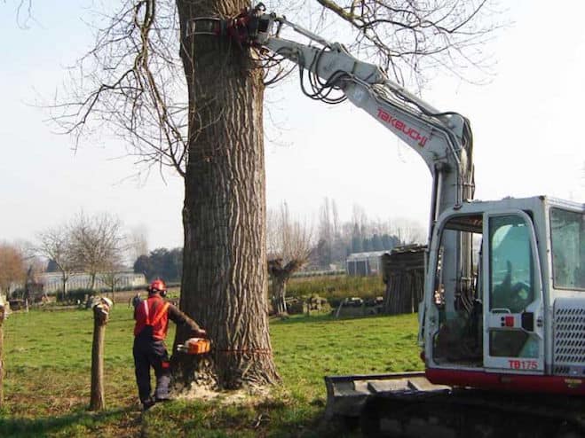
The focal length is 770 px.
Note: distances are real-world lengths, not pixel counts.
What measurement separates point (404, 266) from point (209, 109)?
20.7 m

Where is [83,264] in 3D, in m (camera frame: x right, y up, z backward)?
(-14.82, -3.25, -54.93)

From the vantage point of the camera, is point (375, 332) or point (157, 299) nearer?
point (157, 299)

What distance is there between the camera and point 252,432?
8851 millimetres

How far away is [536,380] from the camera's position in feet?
22.5

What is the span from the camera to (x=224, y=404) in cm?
942

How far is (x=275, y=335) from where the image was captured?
23281 mm

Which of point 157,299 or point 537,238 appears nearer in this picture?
point 537,238

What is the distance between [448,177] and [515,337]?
2121 mm

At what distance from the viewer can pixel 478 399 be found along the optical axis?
7.56 m

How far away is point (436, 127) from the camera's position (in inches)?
340

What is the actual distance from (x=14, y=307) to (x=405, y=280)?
103 ft

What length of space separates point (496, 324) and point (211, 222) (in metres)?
4.41

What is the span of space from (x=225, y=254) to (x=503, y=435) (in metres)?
4.39

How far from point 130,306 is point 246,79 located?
38.6m

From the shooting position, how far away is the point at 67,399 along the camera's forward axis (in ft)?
37.7

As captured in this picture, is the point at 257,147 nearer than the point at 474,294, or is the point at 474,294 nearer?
the point at 474,294

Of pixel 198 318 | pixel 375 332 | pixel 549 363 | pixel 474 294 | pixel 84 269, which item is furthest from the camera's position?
pixel 84 269

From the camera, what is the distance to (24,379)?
14185mm

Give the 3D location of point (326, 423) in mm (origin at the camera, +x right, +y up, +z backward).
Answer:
(388, -2352, -8891)

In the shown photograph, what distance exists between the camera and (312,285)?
4034 cm

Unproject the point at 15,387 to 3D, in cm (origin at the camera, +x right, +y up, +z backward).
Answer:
(-472, -287, -1319)

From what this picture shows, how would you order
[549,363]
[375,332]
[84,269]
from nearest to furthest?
1. [549,363]
2. [375,332]
3. [84,269]
